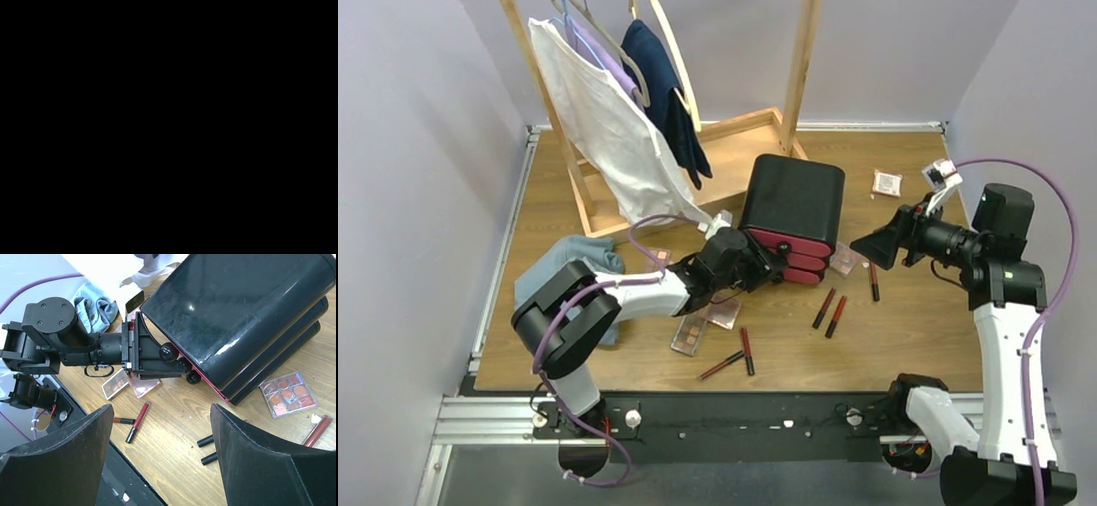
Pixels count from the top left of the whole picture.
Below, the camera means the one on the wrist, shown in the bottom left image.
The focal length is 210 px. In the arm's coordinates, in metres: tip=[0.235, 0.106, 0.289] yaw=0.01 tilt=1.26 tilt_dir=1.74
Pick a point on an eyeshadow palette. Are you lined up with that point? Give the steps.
Eyeshadow palette: pixel (288, 392)
Spot straight below the gripper: (231, 437)
Error right in the picture ≈ 0.108 m
Error up in the picture ≈ 0.070 m
Picture right, in the arm's axes = (cos(yaw), sin(yaw)) = (cos(0.01), sin(0.01)) = (1.000, 0.010)
Picture up, in the arm's axes = (-sin(yaw), cos(yaw)) = (-0.010, 1.000)
Move = error right × picture right + error up × picture up = 0.108 × (1.000, 0.010) + 0.070 × (-0.010, 1.000) = (0.107, 0.071) m
Target = tip + move = (0.235, 0.106) + (0.107, 0.071) = (0.342, 0.177) m
Distance to move = √(0.107² + 0.071²) = 0.128 m
Lined up (within 0.02 m)? 0.128 ≥ 0.02, so no
